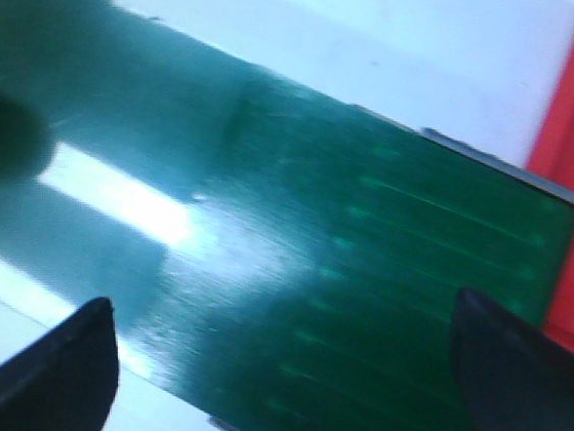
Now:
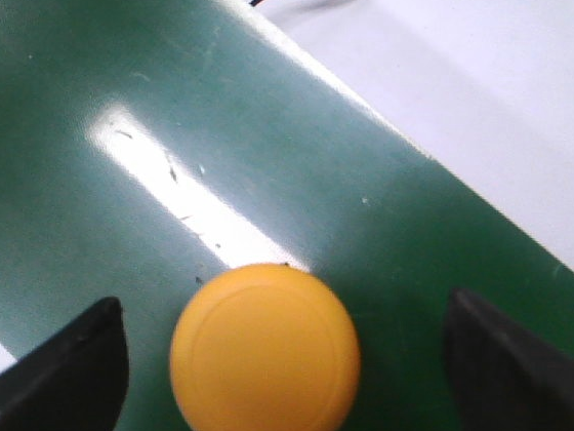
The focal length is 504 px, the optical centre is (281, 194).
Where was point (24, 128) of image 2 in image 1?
out of view
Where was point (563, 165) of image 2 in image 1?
[300, 15]
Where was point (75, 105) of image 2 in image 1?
out of view
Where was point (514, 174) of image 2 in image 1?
[264, 32]
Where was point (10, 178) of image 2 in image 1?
out of view
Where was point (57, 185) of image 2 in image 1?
out of view
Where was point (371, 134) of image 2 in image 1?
[87, 1]
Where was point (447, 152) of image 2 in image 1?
[209, 28]
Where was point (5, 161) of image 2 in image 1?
out of view
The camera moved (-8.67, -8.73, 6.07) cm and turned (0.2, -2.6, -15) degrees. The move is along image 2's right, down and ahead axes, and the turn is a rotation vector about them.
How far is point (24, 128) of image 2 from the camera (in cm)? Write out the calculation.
In image 1: out of view, so can't triangulate
Depth by eye ≈ 18.6 cm
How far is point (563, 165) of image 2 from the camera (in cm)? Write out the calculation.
In image 1: (300, 15)
Lens distortion: small
Without the rotation = (300, 15) rotated by (-0.2, 2.6, 15) degrees = (368, 30)
Disparity in x = 368 - 563 = -195 px
Pixels from centre = 368 - 281 = 87 px
Depth = (focal length · move right - pixels from centre · move ahead) / disparity = (504 · (-8.67) - 87 · 6.07) / (-195) = (-4369.68 - 528.09) / (-195) = -4897.77 / (-195) = 25.1 cm
